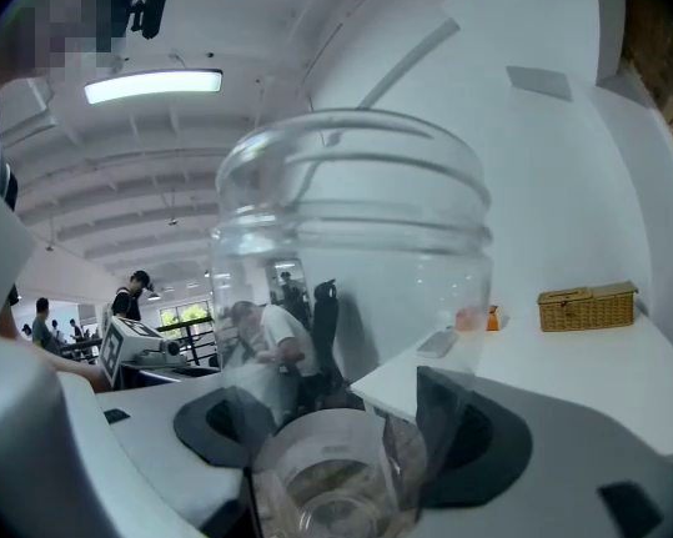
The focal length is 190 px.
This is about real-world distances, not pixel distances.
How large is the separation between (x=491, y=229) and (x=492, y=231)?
0.011 metres

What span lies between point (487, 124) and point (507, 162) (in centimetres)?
18.2

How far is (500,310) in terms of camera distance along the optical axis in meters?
0.584

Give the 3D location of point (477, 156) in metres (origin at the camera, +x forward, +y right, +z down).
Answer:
(0.572, 0.558, -0.451)

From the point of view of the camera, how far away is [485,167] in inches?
21.98

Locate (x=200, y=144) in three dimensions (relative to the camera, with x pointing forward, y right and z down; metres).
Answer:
(2.087, -1.971, -1.780)

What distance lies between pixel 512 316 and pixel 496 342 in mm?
225

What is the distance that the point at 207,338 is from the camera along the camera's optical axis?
8.545 feet

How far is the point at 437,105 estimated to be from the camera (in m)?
0.639

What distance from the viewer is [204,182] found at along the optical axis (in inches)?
122.94

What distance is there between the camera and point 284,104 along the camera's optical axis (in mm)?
1925

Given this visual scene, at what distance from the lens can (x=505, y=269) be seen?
0.564m

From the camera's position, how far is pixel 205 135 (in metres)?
2.001

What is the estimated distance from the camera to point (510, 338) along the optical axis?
1.371 ft

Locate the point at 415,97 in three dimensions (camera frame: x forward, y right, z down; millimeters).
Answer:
(721, 395, -883)

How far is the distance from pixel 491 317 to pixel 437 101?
964mm
